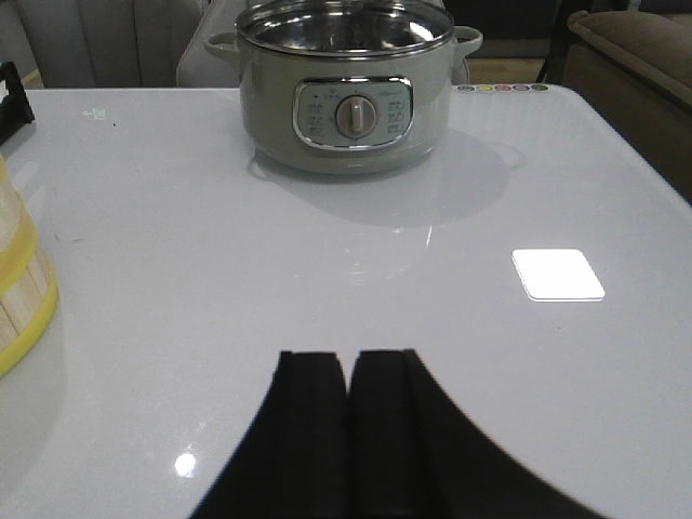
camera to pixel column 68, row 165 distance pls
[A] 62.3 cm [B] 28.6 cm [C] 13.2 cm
[A]
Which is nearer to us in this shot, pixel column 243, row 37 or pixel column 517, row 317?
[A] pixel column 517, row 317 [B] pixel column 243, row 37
[A]
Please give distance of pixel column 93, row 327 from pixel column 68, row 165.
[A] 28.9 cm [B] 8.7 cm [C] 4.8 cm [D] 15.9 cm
[A]
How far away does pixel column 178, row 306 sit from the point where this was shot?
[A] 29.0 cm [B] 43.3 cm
[B]
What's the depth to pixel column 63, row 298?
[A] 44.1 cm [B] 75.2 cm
[A]
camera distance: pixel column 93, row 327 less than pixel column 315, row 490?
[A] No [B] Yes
[A]
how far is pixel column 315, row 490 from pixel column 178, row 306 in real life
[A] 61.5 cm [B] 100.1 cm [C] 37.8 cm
[C]
